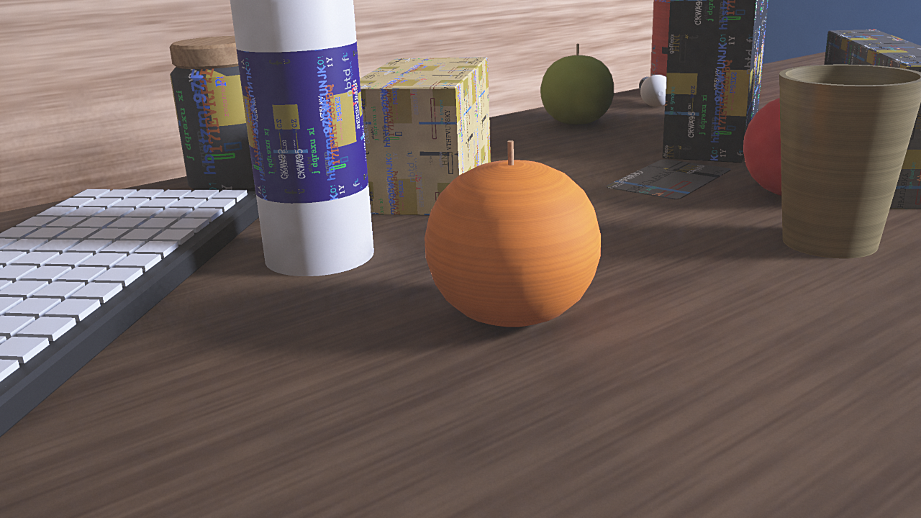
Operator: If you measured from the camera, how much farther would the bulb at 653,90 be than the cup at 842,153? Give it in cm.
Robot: 38.8
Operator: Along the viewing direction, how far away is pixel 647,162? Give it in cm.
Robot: 61.7
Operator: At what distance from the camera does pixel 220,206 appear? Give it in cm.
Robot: 49.8
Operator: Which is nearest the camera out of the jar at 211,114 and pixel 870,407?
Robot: pixel 870,407
